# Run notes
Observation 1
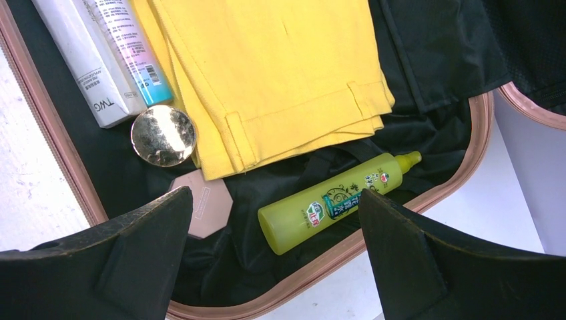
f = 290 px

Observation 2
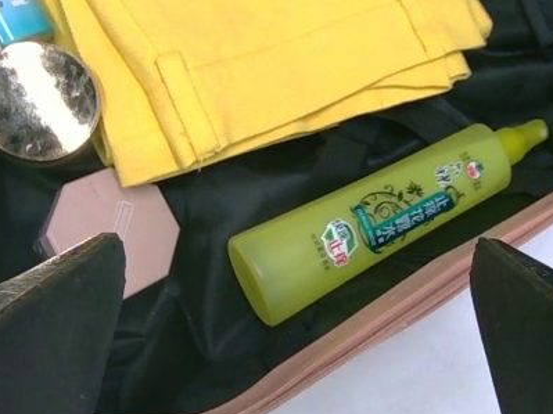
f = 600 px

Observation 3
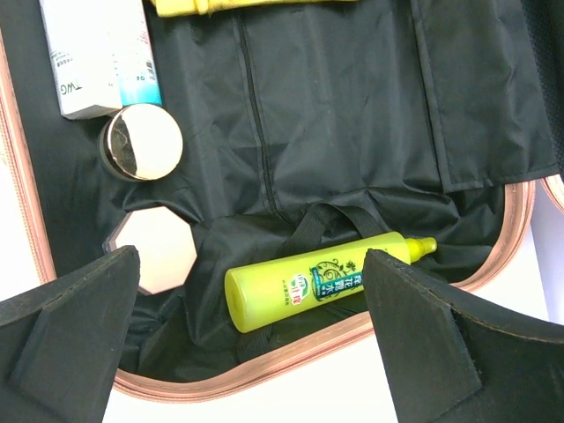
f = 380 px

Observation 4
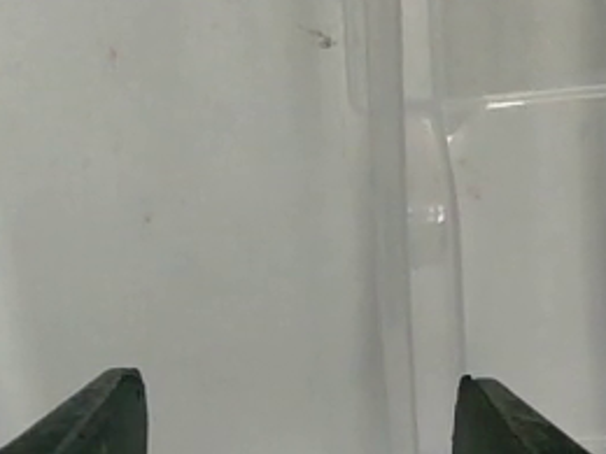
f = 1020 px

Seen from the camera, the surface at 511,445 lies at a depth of 11 cm.
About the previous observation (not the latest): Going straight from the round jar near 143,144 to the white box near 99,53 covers 7 cm.
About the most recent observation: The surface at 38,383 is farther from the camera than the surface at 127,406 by 16 cm.
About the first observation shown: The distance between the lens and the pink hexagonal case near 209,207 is 29 cm.
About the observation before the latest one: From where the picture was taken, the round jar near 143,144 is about 27 cm away.
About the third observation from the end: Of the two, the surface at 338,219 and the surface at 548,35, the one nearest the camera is the surface at 338,219.
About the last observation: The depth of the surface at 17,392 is 30 cm.
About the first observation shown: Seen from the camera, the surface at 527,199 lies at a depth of 50 cm.
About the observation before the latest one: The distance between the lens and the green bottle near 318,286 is 30 cm.
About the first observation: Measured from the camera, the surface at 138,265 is 9 cm away.
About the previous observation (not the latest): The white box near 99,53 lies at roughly 26 cm from the camera.
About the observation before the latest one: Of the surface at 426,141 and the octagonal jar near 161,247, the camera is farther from the surface at 426,141.
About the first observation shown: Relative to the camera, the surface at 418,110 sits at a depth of 36 cm.
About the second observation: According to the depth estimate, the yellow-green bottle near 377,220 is 31 cm from the camera.
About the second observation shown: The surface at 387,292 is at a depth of 28 cm.
